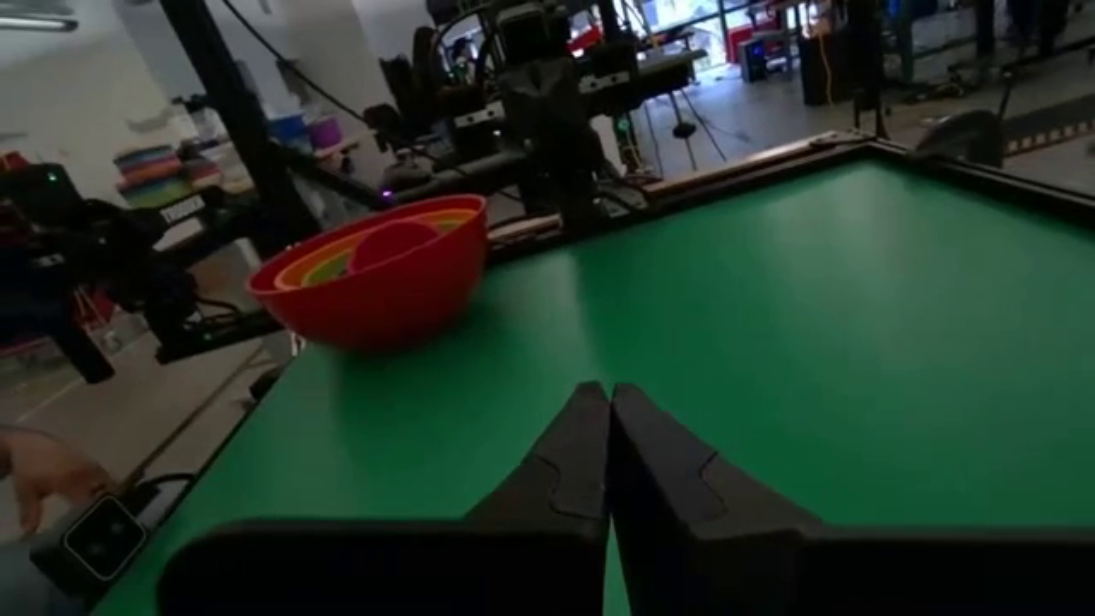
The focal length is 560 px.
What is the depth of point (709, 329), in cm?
43.7
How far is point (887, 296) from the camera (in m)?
0.407
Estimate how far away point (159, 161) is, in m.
2.002
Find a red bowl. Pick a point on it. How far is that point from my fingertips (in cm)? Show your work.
Where the fingertips would meet: pixel (607, 405), depth ≈ 10.9 cm
Red bowl: pixel (373, 310), depth ≈ 49.9 cm
Forward = object depth - fingertip depth = 49.9 - 10.9 = 39.0 cm
Right of the fingertips ≈ -17.2 cm
Down from the fingertips ≈ -1.9 cm
Total distance = √(forward² + right² + down²) = √(39.0² + (-17.2)² + (-1.9)²) = 42.7 cm
